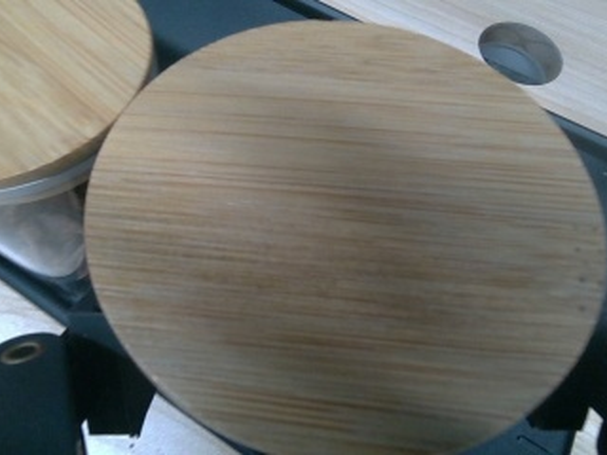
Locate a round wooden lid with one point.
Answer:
(348, 236)

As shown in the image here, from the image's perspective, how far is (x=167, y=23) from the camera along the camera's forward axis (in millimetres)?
211

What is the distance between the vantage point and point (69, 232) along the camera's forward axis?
0.119 meters

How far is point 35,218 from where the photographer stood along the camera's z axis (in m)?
0.110

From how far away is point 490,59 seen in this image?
265mm

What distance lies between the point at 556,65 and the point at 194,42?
0.697 ft

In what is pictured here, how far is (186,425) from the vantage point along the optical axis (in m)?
0.147

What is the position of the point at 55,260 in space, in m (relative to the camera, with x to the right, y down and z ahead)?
(-0.078, 0.010, 0.124)

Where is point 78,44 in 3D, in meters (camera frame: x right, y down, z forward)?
(-0.050, -0.040, 0.087)

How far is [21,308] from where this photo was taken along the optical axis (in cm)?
15.6

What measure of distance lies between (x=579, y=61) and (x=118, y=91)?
0.273 meters

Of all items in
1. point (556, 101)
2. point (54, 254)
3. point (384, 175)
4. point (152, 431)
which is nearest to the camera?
point (384, 175)

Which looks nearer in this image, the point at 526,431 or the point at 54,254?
the point at 54,254

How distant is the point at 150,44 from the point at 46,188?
39 millimetres

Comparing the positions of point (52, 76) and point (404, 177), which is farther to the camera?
point (52, 76)

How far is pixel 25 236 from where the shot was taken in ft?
0.365

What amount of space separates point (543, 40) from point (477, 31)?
0.144 feet

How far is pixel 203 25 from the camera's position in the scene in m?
0.213
